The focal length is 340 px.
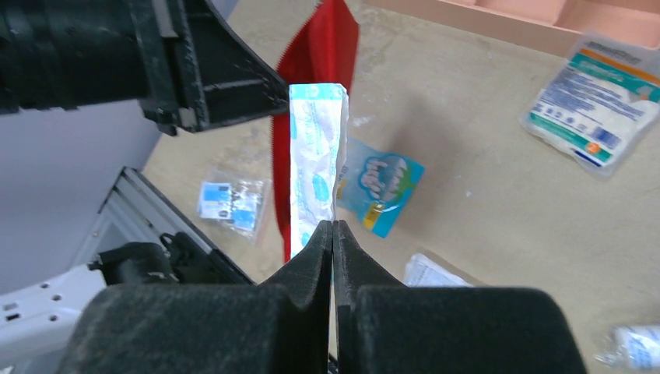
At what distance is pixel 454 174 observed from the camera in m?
0.360

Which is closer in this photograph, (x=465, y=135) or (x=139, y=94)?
(x=139, y=94)

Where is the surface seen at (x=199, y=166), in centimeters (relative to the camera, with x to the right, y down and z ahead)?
(-21.2, -4.1, 52.4)

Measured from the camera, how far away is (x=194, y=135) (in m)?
0.543

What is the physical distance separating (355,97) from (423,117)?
0.306ft

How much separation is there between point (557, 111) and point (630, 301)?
0.575 ft

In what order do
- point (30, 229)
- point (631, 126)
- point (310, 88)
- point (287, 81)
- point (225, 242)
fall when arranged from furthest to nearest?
point (30, 229), point (225, 242), point (631, 126), point (287, 81), point (310, 88)

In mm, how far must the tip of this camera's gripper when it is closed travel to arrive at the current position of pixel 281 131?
125

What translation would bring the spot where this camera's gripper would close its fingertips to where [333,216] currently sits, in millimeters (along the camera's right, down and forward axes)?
(0, -4, 1)

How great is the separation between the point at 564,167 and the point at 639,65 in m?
0.103

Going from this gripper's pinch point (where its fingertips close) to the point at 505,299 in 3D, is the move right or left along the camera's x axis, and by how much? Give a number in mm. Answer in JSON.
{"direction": "right", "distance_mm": 19}

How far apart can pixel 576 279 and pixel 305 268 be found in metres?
0.309

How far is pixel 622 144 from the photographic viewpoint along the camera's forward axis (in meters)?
0.295

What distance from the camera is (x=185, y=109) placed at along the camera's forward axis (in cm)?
17.0

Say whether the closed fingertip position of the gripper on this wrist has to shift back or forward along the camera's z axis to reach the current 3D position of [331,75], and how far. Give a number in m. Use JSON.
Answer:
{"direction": "forward", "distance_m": 0.053}

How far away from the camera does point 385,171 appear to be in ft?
1.246

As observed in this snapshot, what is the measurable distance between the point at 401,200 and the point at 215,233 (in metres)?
0.275

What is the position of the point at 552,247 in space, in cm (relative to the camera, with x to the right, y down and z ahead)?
(20.0, 5.1, 31.1)

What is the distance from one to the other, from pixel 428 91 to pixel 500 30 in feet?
0.306

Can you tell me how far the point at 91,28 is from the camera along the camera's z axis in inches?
6.09

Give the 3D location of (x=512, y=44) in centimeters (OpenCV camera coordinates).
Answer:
(19.0, -15.9, 36.0)

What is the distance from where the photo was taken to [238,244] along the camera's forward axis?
464 mm

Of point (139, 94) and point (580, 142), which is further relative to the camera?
point (580, 142)

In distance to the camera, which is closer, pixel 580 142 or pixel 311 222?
pixel 311 222

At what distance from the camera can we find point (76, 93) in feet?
0.537

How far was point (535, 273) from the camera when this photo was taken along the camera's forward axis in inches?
12.30

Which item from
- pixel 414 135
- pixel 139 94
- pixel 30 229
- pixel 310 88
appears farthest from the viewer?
pixel 30 229
